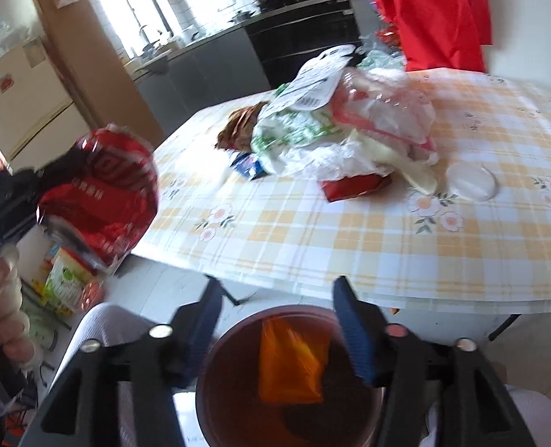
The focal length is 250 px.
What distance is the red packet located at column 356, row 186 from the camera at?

251 mm

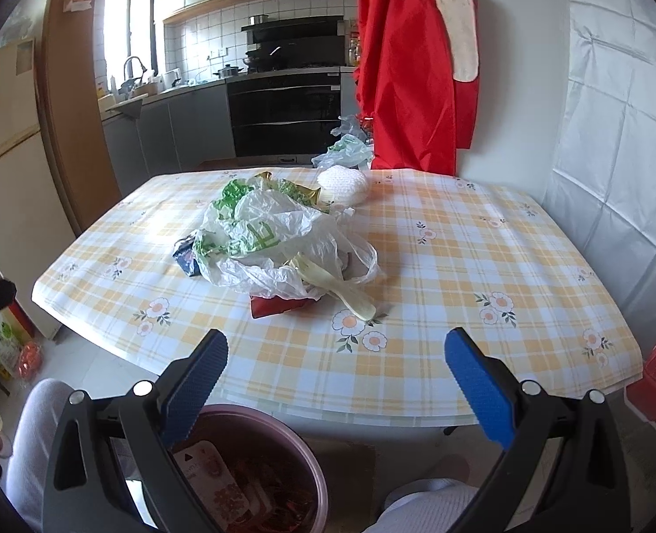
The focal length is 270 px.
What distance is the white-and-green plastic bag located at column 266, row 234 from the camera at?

305 mm

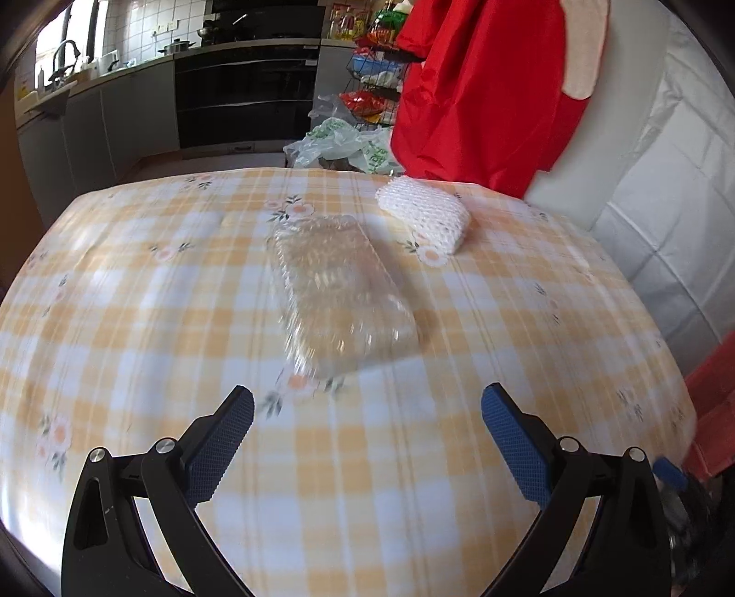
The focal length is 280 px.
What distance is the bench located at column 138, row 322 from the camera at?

201 mm

